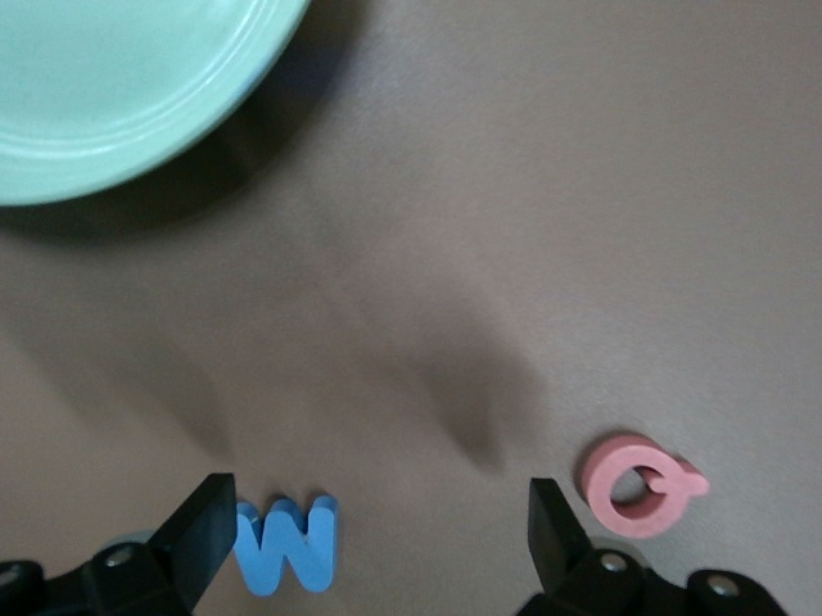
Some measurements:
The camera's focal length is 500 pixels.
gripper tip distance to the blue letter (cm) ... 3.3
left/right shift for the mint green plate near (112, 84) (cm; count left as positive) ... 8.3
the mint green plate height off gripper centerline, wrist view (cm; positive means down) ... -13.4
